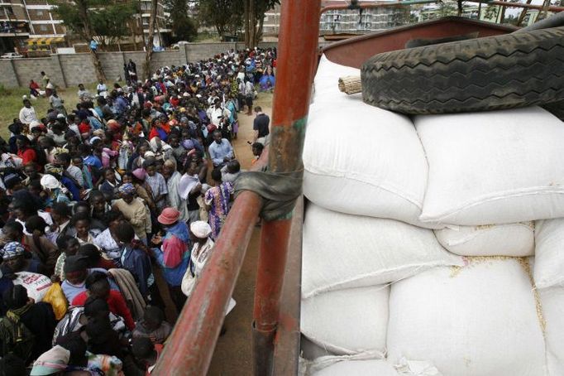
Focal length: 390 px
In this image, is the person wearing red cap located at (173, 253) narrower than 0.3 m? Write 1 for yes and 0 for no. 0
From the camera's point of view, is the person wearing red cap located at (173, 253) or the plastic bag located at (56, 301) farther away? person wearing red cap
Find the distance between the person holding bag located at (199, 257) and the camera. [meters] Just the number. 4.49
